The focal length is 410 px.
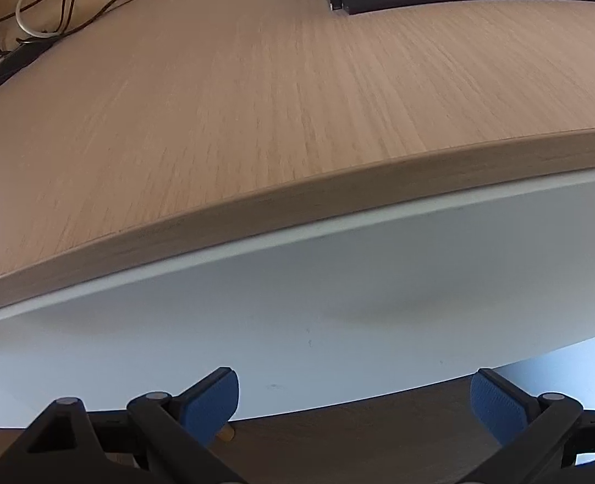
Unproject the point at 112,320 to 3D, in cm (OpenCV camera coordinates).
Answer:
(-7.3, 2.9, 14.8)

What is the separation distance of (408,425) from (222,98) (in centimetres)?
78.1

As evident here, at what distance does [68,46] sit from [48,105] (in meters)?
0.25

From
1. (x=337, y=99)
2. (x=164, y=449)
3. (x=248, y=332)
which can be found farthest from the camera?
(x=248, y=332)

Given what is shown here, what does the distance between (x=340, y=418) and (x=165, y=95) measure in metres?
0.78

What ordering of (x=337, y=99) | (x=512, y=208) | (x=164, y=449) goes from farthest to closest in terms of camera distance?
(x=337, y=99), (x=512, y=208), (x=164, y=449)

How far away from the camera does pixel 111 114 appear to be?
19.3cm

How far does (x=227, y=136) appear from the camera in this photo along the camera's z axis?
0.14 meters

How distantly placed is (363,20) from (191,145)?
0.11m

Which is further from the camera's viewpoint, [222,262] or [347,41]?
[347,41]

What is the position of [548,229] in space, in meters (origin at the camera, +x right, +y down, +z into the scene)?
(0.087, -0.006, 0.126)

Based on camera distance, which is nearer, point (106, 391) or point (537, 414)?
point (537, 414)

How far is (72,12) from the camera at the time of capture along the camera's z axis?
20.54 inches

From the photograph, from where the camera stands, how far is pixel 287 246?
0.12 metres

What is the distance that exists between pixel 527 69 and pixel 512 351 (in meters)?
0.15

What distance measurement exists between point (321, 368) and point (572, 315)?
135mm

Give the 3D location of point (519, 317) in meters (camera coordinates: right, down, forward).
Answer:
(0.104, 0.035, 0.173)

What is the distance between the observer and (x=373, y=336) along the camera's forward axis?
0.564 feet

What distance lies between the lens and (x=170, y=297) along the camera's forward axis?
0.14 meters

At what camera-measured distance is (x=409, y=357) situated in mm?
191

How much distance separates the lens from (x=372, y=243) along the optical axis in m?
0.13

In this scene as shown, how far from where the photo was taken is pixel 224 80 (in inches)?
6.90

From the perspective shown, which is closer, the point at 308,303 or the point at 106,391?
the point at 308,303
